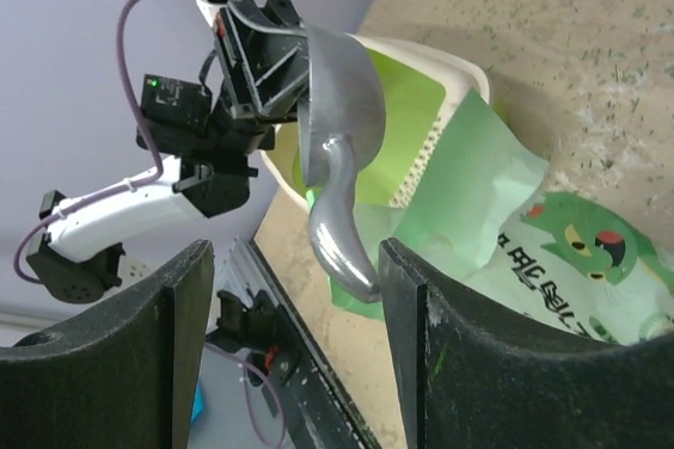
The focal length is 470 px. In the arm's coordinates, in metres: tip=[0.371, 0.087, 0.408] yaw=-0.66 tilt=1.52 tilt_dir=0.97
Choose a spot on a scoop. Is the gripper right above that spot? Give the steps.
Scoop: pixel (341, 117)
Spot straight below the gripper: (335, 258)
Offset right in the image ~ -0.015 m
Offset up in the image ~ 0.088 m
Image right, in the arm's axes = (cos(yaw), sin(yaw)) = (cos(-0.66), sin(-0.66)) = (0.790, -0.613)
Image up, in the arm's axes = (-sin(yaw), cos(yaw)) = (0.613, 0.790)
Move = offset right * image right + offset up * image up = -0.015 * (0.790, -0.613) + 0.088 * (0.613, 0.790) = (0.042, 0.079) m
Target = tip + move = (0.371, 0.087) + (0.042, 0.079) = (0.413, 0.166) m
Length of the move = sqrt(0.042**2 + 0.079**2) = 0.089 m
Lined up (within 0.02 m)? 0.089 >= 0.02, so no
